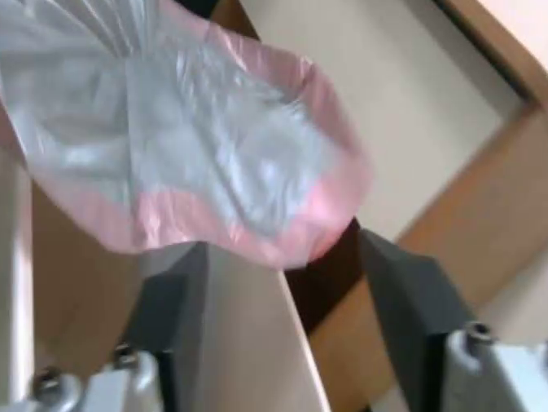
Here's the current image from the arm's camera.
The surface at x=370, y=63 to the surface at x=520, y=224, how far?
Approximately 22.6cm.
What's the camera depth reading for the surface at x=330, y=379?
That's 49.1cm.
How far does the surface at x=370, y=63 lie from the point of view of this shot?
Depth: 39.9cm.
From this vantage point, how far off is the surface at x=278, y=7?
I'd estimate 49.4cm.
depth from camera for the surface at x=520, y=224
Approximately 45.5cm.
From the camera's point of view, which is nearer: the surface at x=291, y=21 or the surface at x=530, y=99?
The surface at x=530, y=99 sits closer.
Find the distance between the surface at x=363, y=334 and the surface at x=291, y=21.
Roughly 28.4cm.
